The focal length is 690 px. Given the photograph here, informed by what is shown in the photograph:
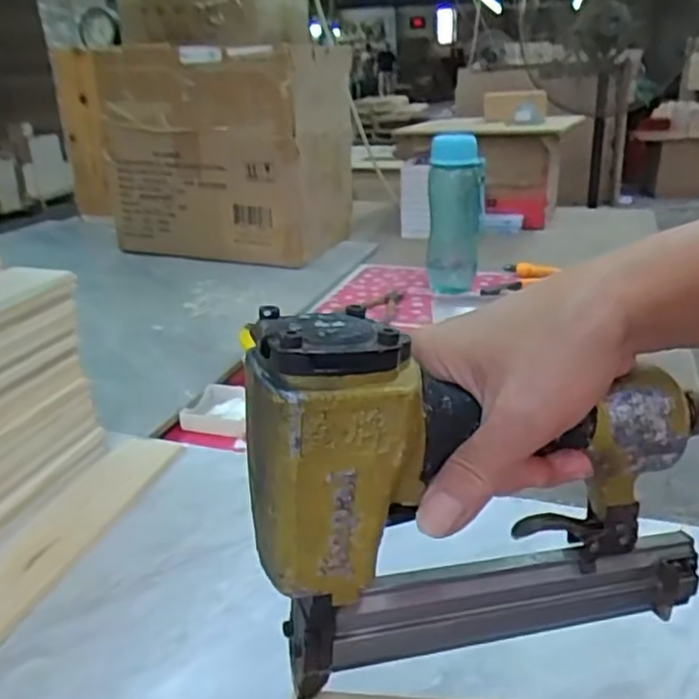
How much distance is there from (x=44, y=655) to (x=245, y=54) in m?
0.93

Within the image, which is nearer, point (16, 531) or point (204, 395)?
point (16, 531)

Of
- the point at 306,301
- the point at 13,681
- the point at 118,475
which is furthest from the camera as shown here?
the point at 306,301

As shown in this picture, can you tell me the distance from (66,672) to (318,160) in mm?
1001

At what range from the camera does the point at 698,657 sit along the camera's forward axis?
0.40 meters

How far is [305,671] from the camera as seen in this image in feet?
0.96

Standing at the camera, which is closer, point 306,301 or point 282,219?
point 306,301

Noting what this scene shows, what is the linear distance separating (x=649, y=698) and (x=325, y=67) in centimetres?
106.6

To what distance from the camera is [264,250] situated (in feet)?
3.98

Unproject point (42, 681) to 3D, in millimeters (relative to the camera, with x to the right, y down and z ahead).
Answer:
(-176, 191, 396)

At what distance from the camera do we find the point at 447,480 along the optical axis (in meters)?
0.27

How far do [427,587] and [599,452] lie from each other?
97 mm

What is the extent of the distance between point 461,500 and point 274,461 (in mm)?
76

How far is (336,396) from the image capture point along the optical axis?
239 mm

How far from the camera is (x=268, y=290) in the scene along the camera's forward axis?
1081mm

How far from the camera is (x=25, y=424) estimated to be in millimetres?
564

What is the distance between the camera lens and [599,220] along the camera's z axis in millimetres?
1530

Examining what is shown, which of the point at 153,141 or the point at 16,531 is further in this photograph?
the point at 153,141

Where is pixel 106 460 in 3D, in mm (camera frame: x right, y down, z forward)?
(-216, 98, 611)

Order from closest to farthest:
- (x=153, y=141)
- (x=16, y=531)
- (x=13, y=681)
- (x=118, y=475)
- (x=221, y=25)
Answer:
(x=13, y=681) → (x=16, y=531) → (x=118, y=475) → (x=153, y=141) → (x=221, y=25)

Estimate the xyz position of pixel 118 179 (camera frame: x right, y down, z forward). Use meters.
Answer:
(-0.422, -0.311, 1.256)

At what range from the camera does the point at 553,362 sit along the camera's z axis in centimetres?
25.9

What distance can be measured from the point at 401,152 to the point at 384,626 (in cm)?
132.4
